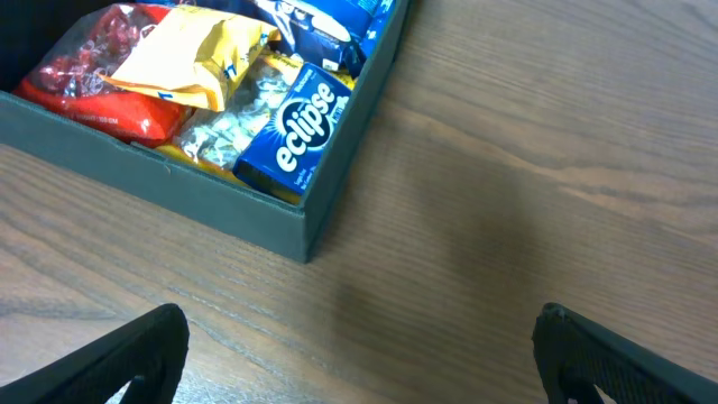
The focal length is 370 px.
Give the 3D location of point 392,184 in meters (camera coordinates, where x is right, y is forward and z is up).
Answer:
(0.024, 0.245, 0.011)

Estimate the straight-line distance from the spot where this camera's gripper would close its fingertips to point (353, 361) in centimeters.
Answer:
11.4

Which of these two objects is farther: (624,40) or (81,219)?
(624,40)

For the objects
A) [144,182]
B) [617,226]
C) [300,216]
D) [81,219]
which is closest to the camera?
[300,216]

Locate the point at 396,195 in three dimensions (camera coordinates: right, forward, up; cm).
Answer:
(2.7, 24.2, 0.3)

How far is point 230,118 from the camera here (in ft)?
0.66

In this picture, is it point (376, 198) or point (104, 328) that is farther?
point (376, 198)

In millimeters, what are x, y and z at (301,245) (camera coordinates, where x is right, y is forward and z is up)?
(-27, 180, -22)

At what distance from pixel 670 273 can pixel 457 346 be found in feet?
0.53

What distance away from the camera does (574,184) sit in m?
0.26

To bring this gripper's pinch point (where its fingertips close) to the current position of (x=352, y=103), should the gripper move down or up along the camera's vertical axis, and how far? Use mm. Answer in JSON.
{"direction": "up", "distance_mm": 81}

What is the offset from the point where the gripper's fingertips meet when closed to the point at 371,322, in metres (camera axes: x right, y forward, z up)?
(0.009, 0.112, -0.034)

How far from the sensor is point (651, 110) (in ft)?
1.00

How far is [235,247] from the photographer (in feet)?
0.70

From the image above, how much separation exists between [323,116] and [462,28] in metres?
0.20

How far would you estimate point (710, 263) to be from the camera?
0.819 ft

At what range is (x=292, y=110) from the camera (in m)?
0.18

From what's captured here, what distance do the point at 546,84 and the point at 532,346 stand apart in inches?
8.31

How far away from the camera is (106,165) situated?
0.602 feet

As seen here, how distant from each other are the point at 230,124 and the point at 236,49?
0.04 metres

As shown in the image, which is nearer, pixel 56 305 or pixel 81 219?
pixel 56 305

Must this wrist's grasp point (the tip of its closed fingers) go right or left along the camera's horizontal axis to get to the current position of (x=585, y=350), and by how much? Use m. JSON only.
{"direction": "right", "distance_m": 0.048}

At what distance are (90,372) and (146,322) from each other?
0.057 feet

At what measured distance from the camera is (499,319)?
8.50 inches

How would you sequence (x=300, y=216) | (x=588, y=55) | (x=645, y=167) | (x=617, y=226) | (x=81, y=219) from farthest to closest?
(x=588, y=55), (x=645, y=167), (x=617, y=226), (x=81, y=219), (x=300, y=216)

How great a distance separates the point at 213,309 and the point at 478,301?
153 mm

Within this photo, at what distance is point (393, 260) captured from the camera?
223mm
